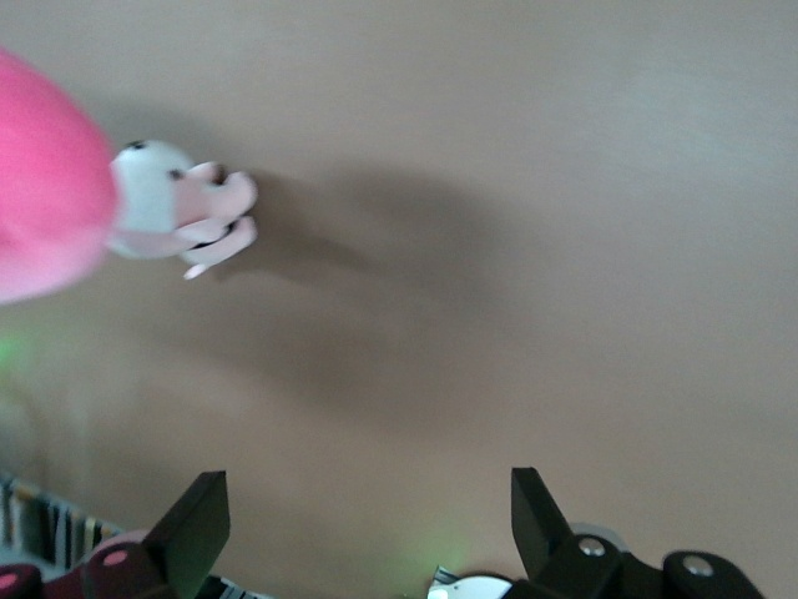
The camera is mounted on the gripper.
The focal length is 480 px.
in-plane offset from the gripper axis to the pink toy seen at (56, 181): 0.174 m to the left, then 0.113 m up.
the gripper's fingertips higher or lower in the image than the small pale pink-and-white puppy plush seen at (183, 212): Lower.
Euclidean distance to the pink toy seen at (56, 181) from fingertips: 0.234 m.
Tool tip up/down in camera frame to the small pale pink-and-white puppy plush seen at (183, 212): Up.
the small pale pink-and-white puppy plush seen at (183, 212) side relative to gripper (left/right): Left.
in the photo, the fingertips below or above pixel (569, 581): Above.
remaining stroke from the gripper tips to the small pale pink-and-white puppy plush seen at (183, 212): 0.337 m.
